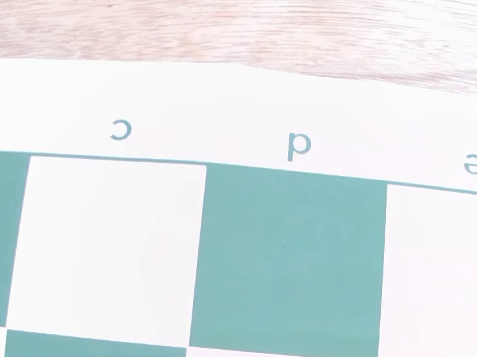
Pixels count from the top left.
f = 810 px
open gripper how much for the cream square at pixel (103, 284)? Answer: The cream square at pixel (103, 284): about 3.8 centimetres.
